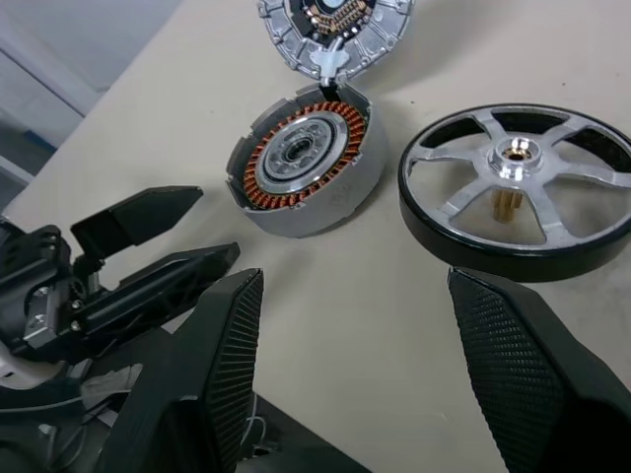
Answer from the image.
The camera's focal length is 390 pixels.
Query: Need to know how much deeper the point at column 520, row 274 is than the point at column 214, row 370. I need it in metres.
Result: 0.071 metres
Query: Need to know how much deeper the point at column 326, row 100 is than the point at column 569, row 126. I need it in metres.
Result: 0.085 metres
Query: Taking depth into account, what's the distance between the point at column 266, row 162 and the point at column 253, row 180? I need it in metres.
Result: 0.013 metres
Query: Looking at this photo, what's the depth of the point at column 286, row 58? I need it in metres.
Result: 0.233 metres
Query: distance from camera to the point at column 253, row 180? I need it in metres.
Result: 0.227 metres
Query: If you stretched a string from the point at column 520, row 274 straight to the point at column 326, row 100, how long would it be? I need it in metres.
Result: 0.152 metres
